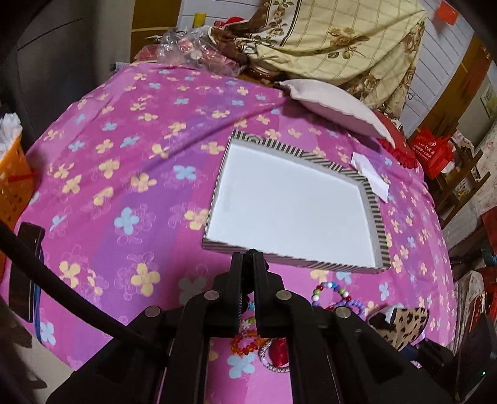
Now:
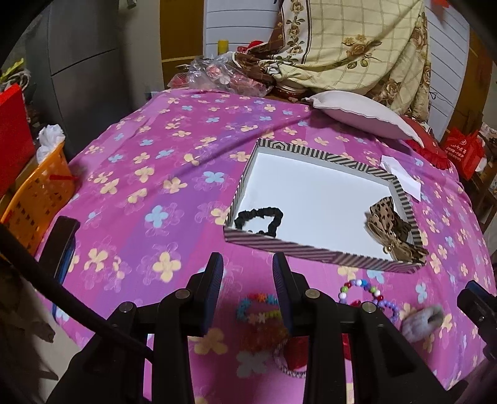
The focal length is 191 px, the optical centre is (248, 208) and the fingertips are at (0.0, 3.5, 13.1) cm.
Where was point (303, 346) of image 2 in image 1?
[283, 346]
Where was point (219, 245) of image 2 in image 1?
[196, 253]
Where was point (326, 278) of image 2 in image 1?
[301, 281]
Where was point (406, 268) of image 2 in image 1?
[372, 270]
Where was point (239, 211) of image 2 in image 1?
[214, 214]
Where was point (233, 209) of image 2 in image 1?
[210, 215]
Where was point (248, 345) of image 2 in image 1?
[236, 349]
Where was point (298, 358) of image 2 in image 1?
[281, 357]
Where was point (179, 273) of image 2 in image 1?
[159, 286]
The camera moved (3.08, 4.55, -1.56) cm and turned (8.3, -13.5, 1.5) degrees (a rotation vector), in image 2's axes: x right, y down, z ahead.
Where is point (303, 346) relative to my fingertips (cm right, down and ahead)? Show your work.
In image 1: (283, 346)
Lens distortion: too large to triangulate
Estimated depth ≈ 15.8 cm
Right of the camera ≈ 5.8 cm
Down from the camera ≈ 14.5 cm
From the fingertips = (right, down, depth) − fingertips = (5.8, 14.5, 15.8) − (0.0, 3.5, 13.1) = (5.8, 11.0, 2.7) cm
Between the fingers? no
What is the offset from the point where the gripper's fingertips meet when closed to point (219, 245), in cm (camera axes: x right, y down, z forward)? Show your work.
In image 1: (196, 253)
Lens distortion: small
With the camera's turn undone = (196, 253) rotated by (-8.3, 13.5, -1.5) degrees = (243, 282)
Disparity in y = 282 − 245 = 37 px
Pixels from centre = 282 − 208 = 74 px
Depth = (focal length × move down − pixels from centre × move ahead) ÷ disparity = (191 × 4.55 − 74 × (-1.56)) ÷ 37 = (869.05 − (-115.44)) ÷ 37 = 984.49 ÷ 37 = 26.6 cm
Right of the camera ≈ -4.2 cm
Down from the camera ≈ 5.2 cm
From the fingertips = (right, down, depth) − fingertips = (-4.2, 5.2, 26.6) − (0.0, 3.5, 13.1) = (-4.2, 1.7, 13.5) cm
Between the fingers? no
